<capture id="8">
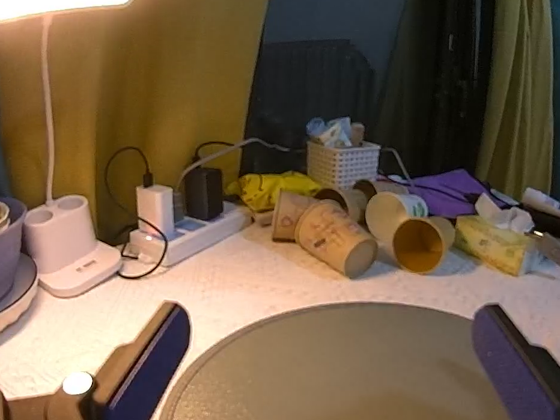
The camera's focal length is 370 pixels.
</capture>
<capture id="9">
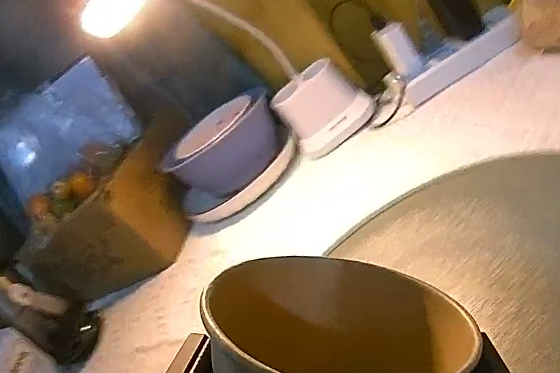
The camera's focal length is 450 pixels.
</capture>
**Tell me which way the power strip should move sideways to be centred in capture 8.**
right

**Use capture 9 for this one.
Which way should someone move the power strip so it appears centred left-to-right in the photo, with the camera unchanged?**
left

